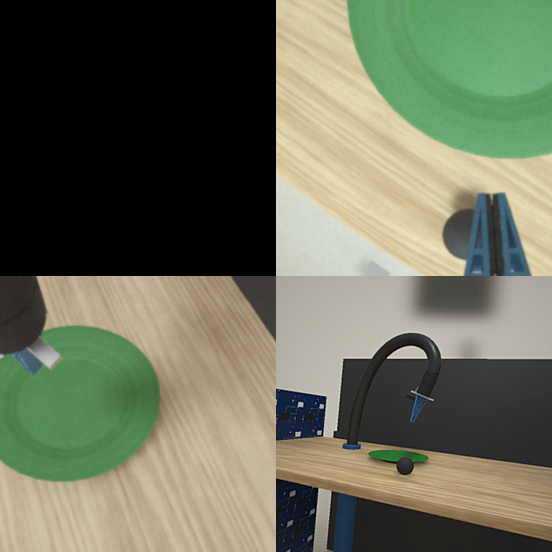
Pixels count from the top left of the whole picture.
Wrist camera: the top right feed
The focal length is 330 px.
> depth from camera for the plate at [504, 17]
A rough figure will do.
24 centimetres.
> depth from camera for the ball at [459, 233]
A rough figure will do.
31 centimetres.
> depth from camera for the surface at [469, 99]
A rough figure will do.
28 centimetres.
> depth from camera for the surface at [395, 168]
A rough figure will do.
37 centimetres.
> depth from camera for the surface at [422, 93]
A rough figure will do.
29 centimetres.
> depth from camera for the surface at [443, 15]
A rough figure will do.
26 centimetres.
